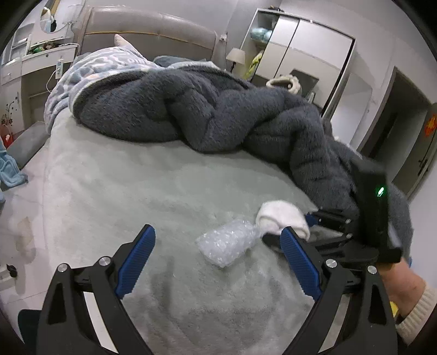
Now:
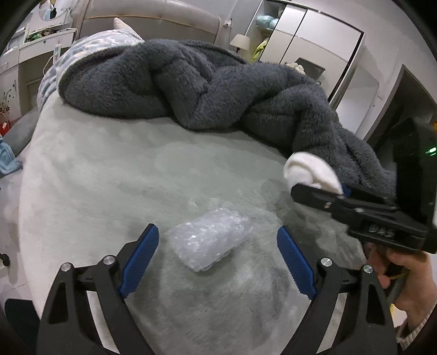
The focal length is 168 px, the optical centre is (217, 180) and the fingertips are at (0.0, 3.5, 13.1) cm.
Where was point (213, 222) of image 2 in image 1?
[232, 229]
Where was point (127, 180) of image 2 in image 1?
[155, 199]
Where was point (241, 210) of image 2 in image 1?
[251, 220]
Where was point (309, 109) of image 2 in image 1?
[303, 130]
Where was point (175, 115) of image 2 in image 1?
[187, 139]
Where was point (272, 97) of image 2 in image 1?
[271, 120]
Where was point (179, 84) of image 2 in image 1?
[191, 113]
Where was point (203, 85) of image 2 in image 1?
[210, 111]
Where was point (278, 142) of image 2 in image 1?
[277, 159]
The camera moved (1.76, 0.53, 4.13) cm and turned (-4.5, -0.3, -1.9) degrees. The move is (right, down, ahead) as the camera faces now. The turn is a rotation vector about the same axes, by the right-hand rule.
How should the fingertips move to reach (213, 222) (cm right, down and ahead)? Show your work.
Match in image 1: (232, 229)
Lens distortion: too large to triangulate
Estimated depth ≈ 12.1 cm
Right of the camera = (x - centre x) · depth / focal length = (213 - 217) · 12.1 / 168 = -0.3 cm
Down from the camera = (y - centre y) · depth / focal length = (222 - 180) · 12.1 / 168 = 3.0 cm
From the fingertips = (right, down, depth) - fingertips = (-0.3, 3.0, 12.1) - (0.0, 3.5, 13.1) = (-0.3, -0.5, -1.0) cm
If I closed now, would that point be between the fingertips? yes
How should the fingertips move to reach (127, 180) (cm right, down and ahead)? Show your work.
Match in image 1: (155, 199)
Lens distortion: too large to triangulate
Estimated depth ≈ 15.2 cm
Right of the camera ≈ -9.0 cm
Down from the camera ≈ 0.0 cm
From the fingertips = (right, down, depth) - fingertips = (-9.0, 0.0, 15.2) - (0.0, 3.5, 13.1) = (-9.0, -3.5, 2.1) cm
If I closed now, would that point be between the fingertips? no
